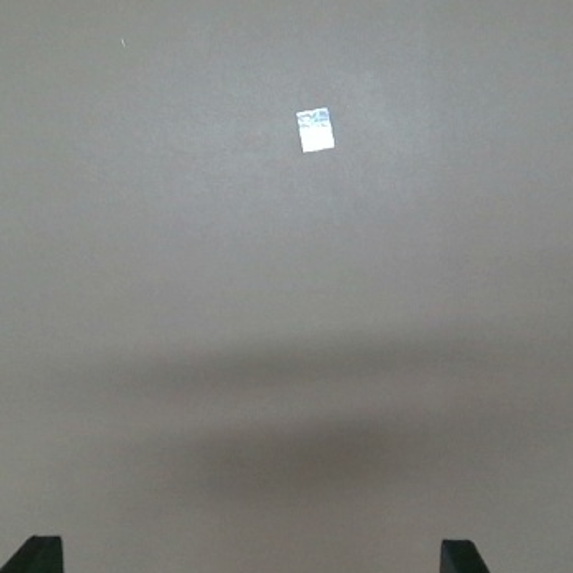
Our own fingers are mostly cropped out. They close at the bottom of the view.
Question: Identify whether the small white tag located at (313, 122) is left or right of the gripper in the image.
Answer: right

Question: How far ahead of the fingertips, along the gripper's axis, is the small white tag located at (313, 122)? I need it in m.
Answer: approximately 0.341 m

